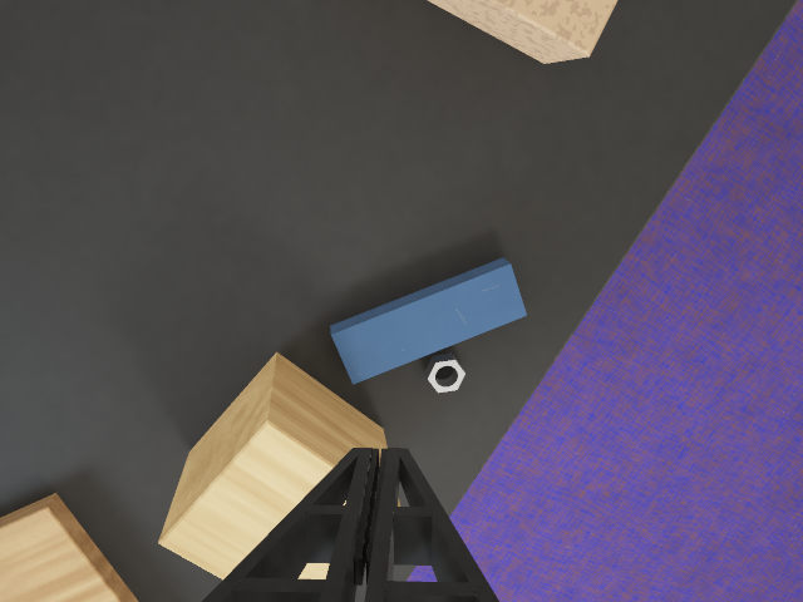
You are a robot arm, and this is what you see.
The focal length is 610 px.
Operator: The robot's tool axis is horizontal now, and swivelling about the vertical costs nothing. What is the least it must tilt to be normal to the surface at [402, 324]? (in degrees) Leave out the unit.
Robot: 90
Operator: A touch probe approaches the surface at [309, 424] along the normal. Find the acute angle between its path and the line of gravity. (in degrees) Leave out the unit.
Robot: 90
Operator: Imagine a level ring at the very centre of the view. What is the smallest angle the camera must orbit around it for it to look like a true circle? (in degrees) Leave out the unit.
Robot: 20
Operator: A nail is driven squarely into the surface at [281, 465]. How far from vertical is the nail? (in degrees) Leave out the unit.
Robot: 0
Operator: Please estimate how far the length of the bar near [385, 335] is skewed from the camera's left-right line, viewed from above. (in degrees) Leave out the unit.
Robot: 20
